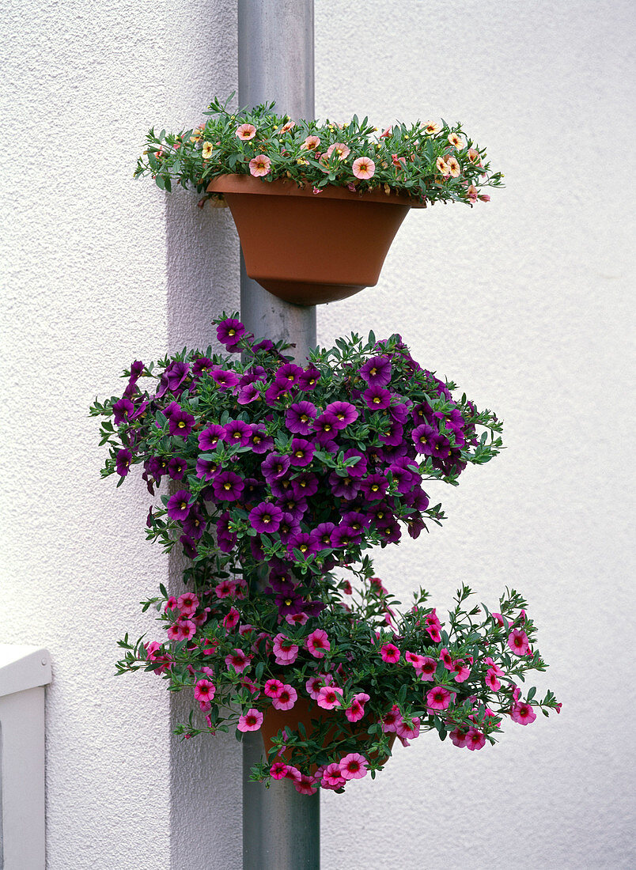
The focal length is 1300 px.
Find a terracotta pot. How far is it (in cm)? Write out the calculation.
Pixel: (312, 236)
Endpoints: (209, 191), (386, 250)
Apparent size = √((386 − 209)² + (250 − 191)²) = 187 px
Actual size ≈ 21.4 cm
Depth = focal length × actual size ÷ apparent size = 1300 × 21.4 ÷ 187 = 148.8 cm
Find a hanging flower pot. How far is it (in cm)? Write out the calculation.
Pixel: (318, 188)
Endpoints: (135, 175), (487, 198)
Apparent size = √((487 − 135)² + (198 − 175)²) = 353 px
Actual size ≈ 39.9 cm
Depth = focal length × actual size ÷ apparent size = 1300 × 39.9 ÷ 353 = 146.9 cm
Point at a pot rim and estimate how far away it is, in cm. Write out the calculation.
Pixel: (304, 191)
Endpoints: (210, 183), (424, 203)
Apparent size = √((424 − 210)² + (203 − 183)²) = 215 px
Actual size ≈ 24.1 cm
Depth = focal length × actual size ÷ apparent size = 1300 × 24.1 ÷ 215 = 145.7 cm
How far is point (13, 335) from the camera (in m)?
1.680
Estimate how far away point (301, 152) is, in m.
1.413
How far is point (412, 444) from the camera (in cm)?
145.5
